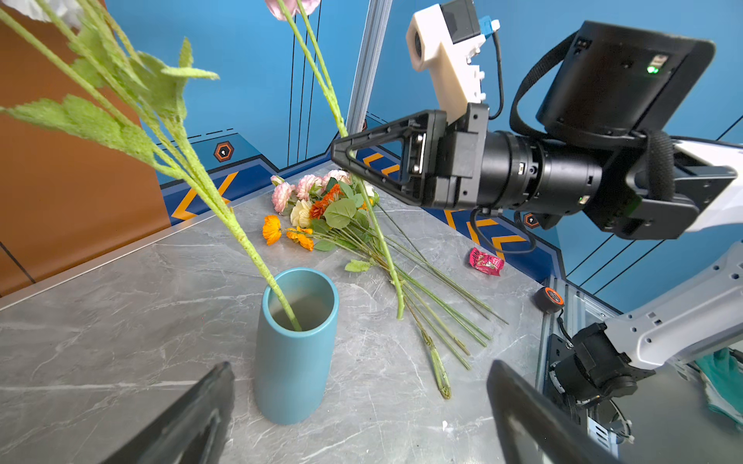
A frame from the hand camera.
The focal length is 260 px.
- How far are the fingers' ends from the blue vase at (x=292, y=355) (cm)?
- approximately 16.6 centimetres
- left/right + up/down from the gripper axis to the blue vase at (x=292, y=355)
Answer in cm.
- left by 6.1 centimetres, down by 11.5 centimetres
